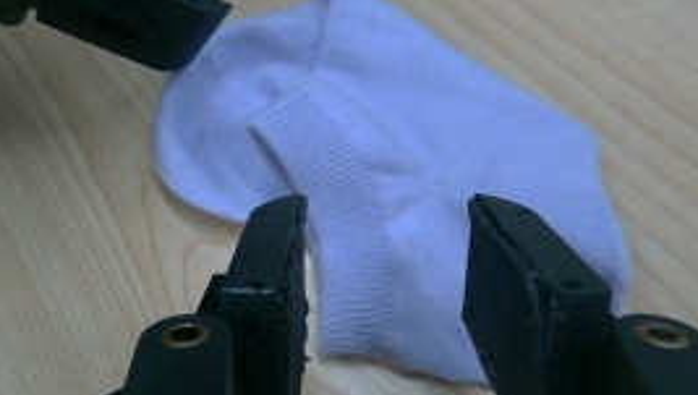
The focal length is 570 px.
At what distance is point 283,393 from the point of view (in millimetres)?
72

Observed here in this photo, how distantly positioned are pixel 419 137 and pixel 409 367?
0.193 feet

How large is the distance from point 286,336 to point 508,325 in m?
0.031

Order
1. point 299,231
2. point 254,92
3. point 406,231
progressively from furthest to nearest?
point 254,92 > point 406,231 > point 299,231

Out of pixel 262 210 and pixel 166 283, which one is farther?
pixel 166 283

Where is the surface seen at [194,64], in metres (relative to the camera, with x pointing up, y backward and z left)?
(0.040, -0.170, 0.046)

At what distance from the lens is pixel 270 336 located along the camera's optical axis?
0.071m

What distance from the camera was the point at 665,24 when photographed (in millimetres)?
185

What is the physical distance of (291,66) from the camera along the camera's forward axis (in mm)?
170

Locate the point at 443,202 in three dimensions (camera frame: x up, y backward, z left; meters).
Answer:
(-0.001, -0.133, -0.022)

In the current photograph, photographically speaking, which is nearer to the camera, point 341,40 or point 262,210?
point 262,210

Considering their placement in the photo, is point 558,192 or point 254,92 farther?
point 254,92

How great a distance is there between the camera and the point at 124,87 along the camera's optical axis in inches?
7.09

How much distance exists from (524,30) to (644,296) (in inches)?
3.71

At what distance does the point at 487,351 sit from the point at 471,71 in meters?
0.099

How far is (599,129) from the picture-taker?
0.541 feet

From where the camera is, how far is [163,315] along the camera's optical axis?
0.140 meters

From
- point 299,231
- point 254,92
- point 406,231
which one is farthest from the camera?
point 254,92

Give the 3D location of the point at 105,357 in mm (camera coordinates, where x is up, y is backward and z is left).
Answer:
(-38, -135, 59)

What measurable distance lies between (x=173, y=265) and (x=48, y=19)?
0.068 metres

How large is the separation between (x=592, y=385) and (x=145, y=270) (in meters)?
0.113

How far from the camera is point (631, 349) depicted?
6.4 centimetres

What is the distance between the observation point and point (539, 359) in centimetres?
7.2
